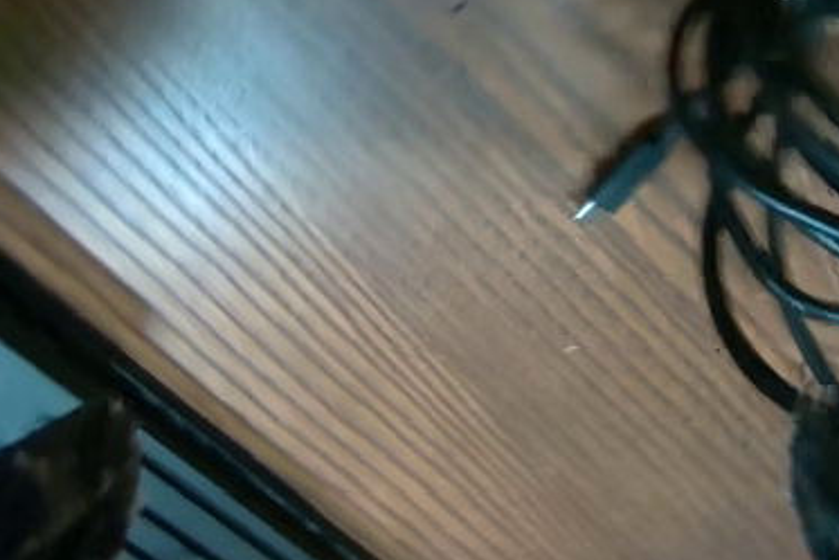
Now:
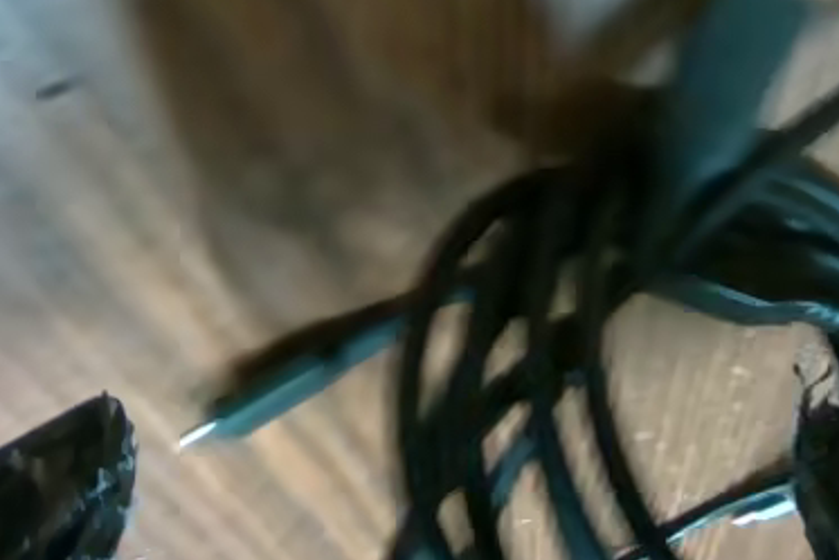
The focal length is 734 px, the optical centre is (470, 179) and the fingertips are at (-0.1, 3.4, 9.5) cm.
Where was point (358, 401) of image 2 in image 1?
[685, 181]
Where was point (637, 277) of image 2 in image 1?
[817, 8]
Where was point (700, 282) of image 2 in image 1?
out of view
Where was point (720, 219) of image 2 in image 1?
out of view
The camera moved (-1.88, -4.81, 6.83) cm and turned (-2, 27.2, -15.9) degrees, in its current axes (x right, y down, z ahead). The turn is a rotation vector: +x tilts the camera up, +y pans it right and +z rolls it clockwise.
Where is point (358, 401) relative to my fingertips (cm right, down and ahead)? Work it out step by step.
Same point in image 1: (685, 181)
Lens distortion: small
With the camera's turn undone = (685, 181) rotated by (2, -27.2, 15.9) degrees = (328, 165)
Parallax in y = 165 - 401 = -236 px
Pixels from centre = 165 - 179 = -14 px
Depth = (focal length · move down - pixels from centre · move ahead) / parallax = (734 · (-4.81) - (-14) · 6.83) / (-236) = (-3530.54 - (-95.62)) / (-236) = -3434.92 / (-236) = 14.6 cm
Right of the camera = (x - centre x) · depth / focal length = (358 - 470) · 14.6 / 734 = -2.2 cm
Down from the camera = (y - centre y) · depth / focal length = (401 - 179) · 14.6 / 734 = 4.4 cm
Offset = (right, down, depth) - fingertips = (-2.2, 4.4, 14.6) - (-0.1, 3.4, 9.5) = (-2.1, 1.0, 5.1) cm
Between the fingers? no
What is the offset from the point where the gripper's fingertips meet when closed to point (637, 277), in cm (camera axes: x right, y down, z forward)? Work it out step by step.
Same point in image 1: (817, 8)
Lens distortion: small
With the camera's turn undone = (817, 8) rotated by (2, -27.2, 15.9) degrees = (483, 47)
Parallax in y = 47 - 277 = -230 px
Pixels from centre = 47 - 179 = -132 px
Depth = (focal length · move down - pixels from centre · move ahead) / parallax = (734 · (-4.81) - (-132) · 6.83) / (-230) = (-3530.54 - (-901.56)) / (-230) = -2628.98 / (-230) = 11.4 cm
Right of the camera = (x - centre x) · depth / focal length = (637 - 470) · 11.4 / 734 = 2.6 cm
Down from the camera = (y - centre y) · depth / focal length = (277 - 179) · 11.4 / 734 = 1.5 cm
Offset = (right, down, depth) - fingertips = (2.6, 1.5, 11.4) - (-0.1, 3.4, 9.5) = (2.7, -1.9, 1.9) cm
Between the fingers? no
